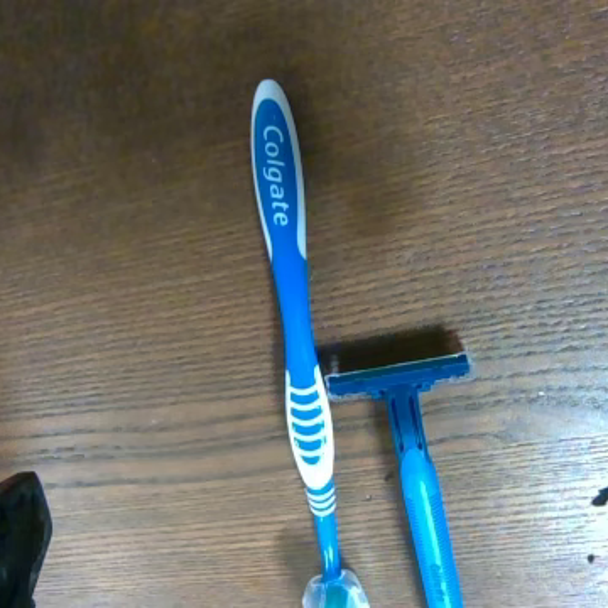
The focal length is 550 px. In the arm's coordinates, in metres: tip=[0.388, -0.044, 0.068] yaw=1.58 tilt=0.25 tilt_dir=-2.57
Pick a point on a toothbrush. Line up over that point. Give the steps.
Toothbrush: at (311, 441)
Going straight down, the gripper lands at: (341, 374)
Gap right in the image ≈ -0.008 m
Gap up in the image ≈ -0.020 m
Image right, in the arm's axes = (cos(yaw), sin(yaw)) = (cos(1.58), sin(1.58)) = (-0.009, 1.000)
Image up, in the arm's axes = (-sin(yaw), cos(yaw)) = (-1.000, -0.009)
Move = gap right * image right + gap up * image up = -0.008 * (-0.009, 1.000) + (-0.020) * (-1.000, -0.009) = (0.020, -0.008) m
Target = tip + move = (0.388, -0.044) + (0.020, -0.008) = (0.408, -0.052) m
Distance to move = sqrt(0.020^2 + (-0.008)^2) = 0.022 m
Lined up before the move (within 0.02 m)? 0.022 >= 0.02, so no
